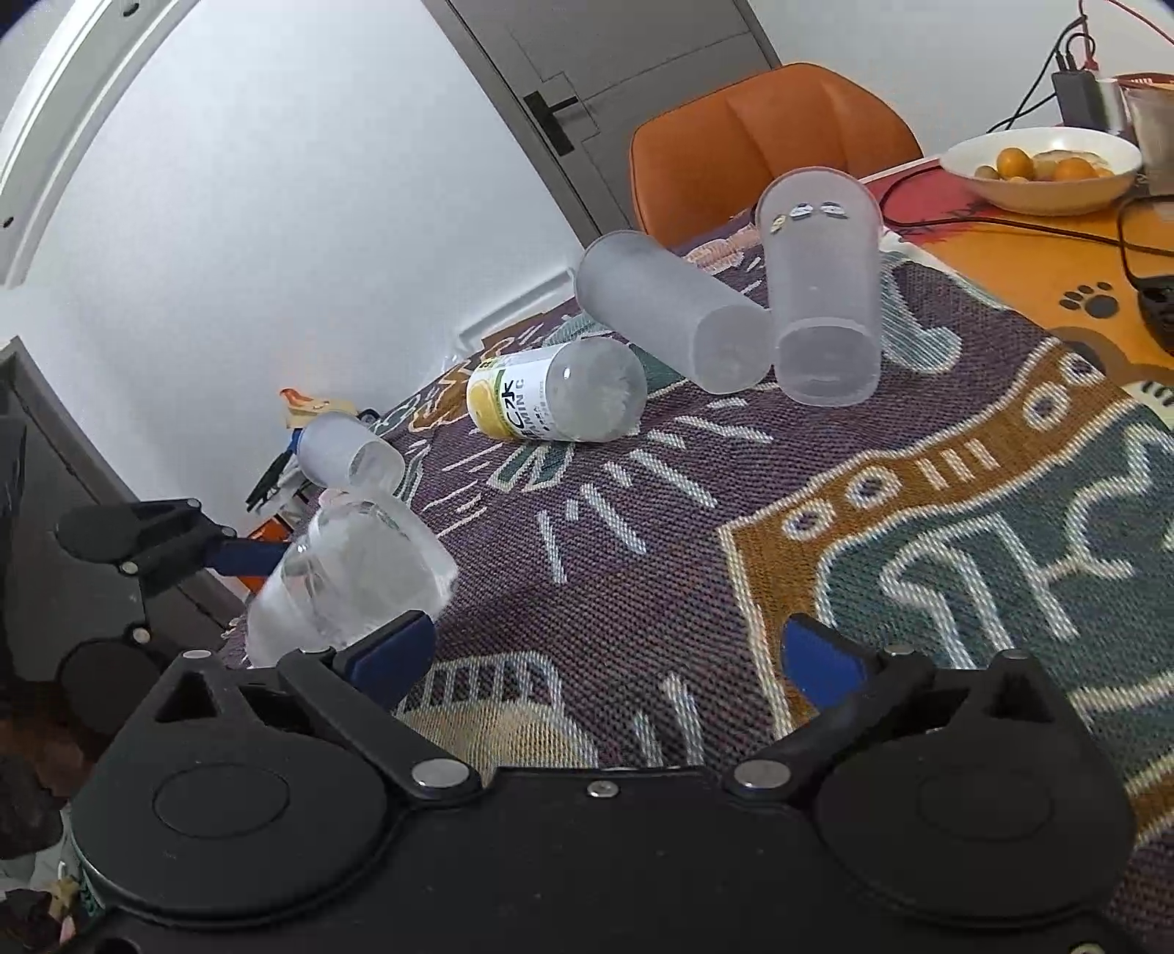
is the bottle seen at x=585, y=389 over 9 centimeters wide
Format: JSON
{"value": false}
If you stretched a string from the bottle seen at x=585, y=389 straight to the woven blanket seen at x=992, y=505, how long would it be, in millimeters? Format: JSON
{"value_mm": 215}
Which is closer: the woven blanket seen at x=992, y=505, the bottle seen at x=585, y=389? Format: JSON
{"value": "woven blanket"}
